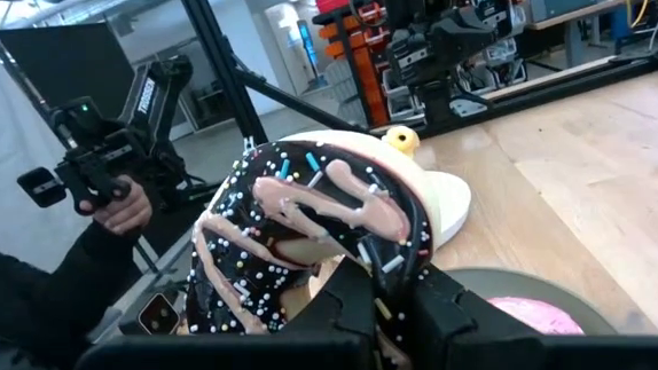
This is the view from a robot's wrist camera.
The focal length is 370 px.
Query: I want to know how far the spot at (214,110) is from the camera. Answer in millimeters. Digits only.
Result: 4456
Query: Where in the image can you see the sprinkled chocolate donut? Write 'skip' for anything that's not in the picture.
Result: (310,231)
